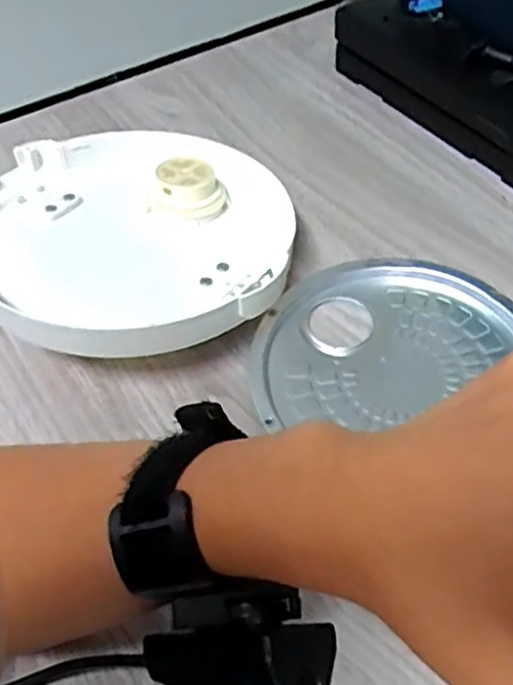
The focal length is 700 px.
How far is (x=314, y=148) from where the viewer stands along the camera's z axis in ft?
1.909

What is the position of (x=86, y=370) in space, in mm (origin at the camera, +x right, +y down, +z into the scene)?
(-104, 17, 433)

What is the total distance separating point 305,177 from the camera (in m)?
0.555

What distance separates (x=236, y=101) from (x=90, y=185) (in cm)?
22.2

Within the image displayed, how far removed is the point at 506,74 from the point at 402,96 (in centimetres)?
9.4

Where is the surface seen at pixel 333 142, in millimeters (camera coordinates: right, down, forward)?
(64, -165, 587)

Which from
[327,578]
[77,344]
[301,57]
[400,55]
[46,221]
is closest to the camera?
[327,578]

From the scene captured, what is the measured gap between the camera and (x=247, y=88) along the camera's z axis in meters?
0.654

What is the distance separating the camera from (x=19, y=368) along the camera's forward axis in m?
0.438

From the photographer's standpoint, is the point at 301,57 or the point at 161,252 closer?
the point at 161,252

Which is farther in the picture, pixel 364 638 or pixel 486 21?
pixel 486 21

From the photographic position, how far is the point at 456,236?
51.5 cm

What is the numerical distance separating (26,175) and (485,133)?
0.345 m

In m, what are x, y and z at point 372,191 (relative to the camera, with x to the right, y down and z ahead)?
(0.089, -0.115, 0.537)

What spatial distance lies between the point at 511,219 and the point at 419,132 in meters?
0.122

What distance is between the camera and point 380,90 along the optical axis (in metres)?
0.614

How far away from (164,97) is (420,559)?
21.65 inches

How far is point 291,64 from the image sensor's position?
2.220 feet

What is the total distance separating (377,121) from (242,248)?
194mm

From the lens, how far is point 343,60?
2.067 feet

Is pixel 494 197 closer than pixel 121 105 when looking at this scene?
Yes

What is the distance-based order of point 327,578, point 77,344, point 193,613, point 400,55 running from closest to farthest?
point 327,578
point 193,613
point 77,344
point 400,55

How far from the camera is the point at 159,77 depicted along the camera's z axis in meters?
0.603
